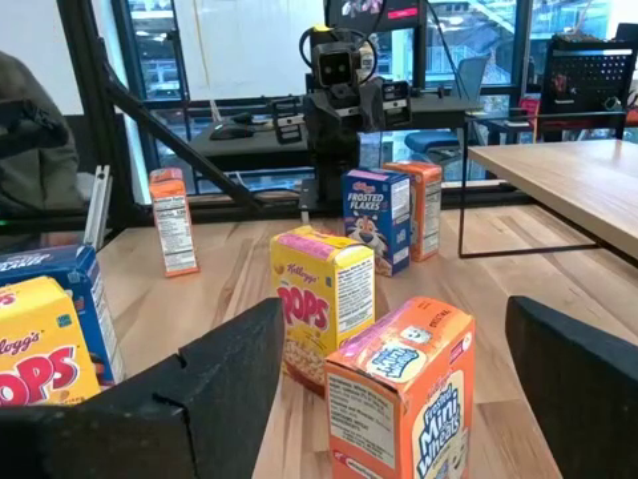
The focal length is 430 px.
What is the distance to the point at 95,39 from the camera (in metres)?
0.666

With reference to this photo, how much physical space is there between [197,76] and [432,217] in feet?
10.963

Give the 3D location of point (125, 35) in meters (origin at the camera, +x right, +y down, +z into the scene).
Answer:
(-1.483, -1.577, 3.457)

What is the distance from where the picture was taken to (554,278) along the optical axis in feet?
1.612

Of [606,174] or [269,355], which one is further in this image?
[606,174]

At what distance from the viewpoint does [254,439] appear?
0.088 metres

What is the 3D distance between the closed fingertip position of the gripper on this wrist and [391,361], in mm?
85

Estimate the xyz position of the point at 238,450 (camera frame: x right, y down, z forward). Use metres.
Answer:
(-0.014, 0.038, 0.080)

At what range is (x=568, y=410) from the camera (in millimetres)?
75

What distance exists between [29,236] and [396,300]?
66.8cm

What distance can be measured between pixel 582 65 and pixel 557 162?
213.0 centimetres

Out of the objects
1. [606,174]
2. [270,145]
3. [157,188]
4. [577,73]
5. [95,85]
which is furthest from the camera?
[577,73]

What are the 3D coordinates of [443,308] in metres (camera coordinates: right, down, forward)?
(0.064, 0.035, 0.217)

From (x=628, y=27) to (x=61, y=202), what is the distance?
8.028 ft

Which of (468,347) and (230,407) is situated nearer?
(230,407)

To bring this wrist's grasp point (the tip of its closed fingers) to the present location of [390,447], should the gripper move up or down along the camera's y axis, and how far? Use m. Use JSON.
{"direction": "down", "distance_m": 0.070}

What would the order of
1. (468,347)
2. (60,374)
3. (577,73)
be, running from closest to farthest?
(468,347) < (60,374) < (577,73)

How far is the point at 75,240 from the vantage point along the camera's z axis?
2.495ft

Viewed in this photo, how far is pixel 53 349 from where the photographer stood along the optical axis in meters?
0.272

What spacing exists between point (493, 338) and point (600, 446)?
353 mm

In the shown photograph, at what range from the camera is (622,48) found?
2017 millimetres

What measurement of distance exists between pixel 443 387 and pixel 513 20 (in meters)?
3.947

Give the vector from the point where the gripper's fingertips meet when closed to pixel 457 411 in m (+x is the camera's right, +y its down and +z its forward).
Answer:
(0.051, 0.071, 0.109)

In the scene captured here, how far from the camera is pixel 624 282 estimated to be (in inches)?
18.59

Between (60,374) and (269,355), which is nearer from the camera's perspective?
(269,355)

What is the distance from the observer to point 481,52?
3.444m

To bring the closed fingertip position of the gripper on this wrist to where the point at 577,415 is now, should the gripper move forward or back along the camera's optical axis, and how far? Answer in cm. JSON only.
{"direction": "back", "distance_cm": 3.5}
